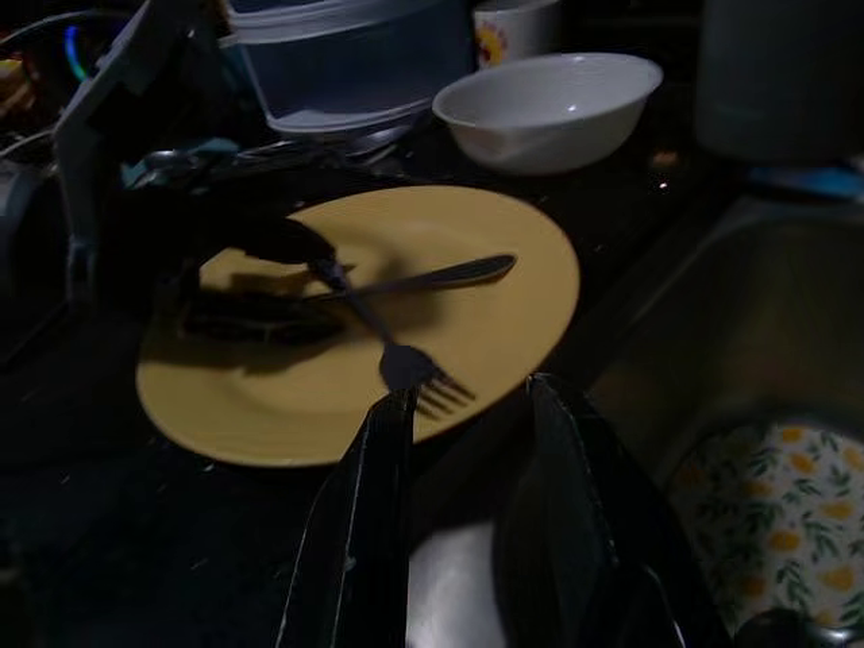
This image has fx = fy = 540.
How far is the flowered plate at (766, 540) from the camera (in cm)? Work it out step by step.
True size: about 13.5 cm
Edges: (766, 427), (766, 609)
Size in pixels = 609 - 427 = 182 px
Depth = focal length * true size / size in pixels = 540 * 13.5 / 182 = 40.1 cm
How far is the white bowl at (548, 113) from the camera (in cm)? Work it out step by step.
True size: about 12.5 cm
Edges: (451, 130), (645, 98)
Size in pixels = sqrt((645 - 451)^2 + (130 - 98)^2) = 197 px
Depth = focal length * true size / size in pixels = 540 * 12.5 / 197 = 34.3 cm
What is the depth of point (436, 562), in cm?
20.6
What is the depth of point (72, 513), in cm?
22.0
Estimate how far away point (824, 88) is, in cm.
31.2
